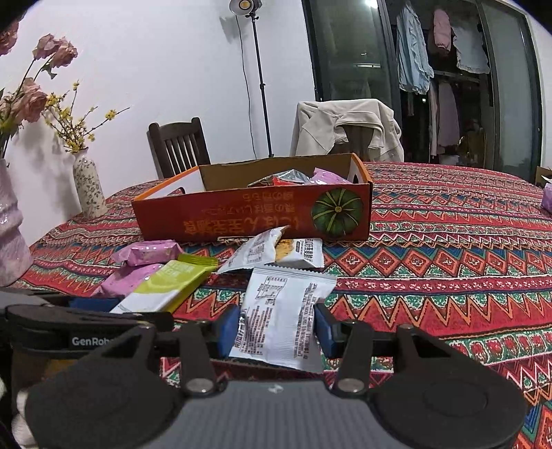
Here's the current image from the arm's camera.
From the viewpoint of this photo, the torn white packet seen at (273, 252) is 23.8 centimetres away.
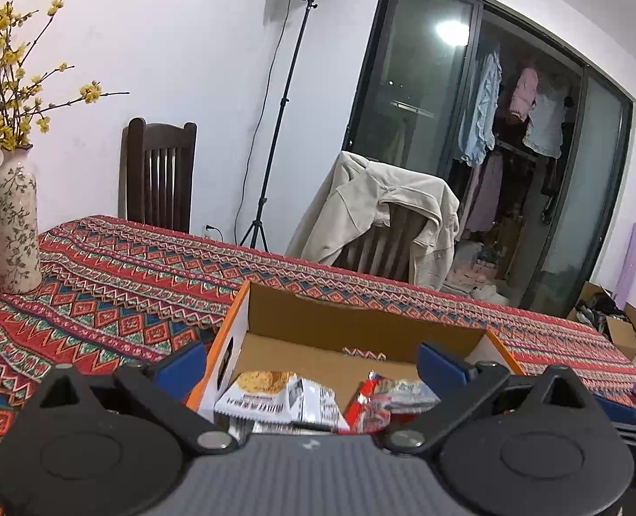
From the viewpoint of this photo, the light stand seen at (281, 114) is 165.8 centimetres away.
